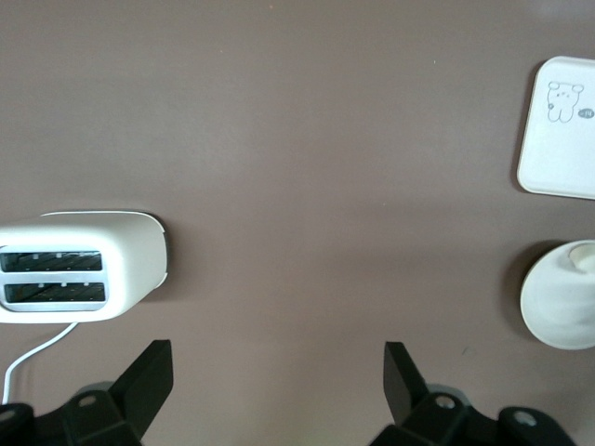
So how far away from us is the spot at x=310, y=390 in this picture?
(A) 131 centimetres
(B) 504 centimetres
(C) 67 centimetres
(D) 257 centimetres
C
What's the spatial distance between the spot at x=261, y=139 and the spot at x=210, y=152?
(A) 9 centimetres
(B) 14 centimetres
A
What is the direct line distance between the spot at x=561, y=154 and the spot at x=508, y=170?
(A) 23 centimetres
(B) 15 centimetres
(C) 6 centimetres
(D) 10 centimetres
D
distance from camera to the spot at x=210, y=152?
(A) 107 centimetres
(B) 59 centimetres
B
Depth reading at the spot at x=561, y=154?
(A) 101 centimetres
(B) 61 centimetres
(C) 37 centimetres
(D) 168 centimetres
B
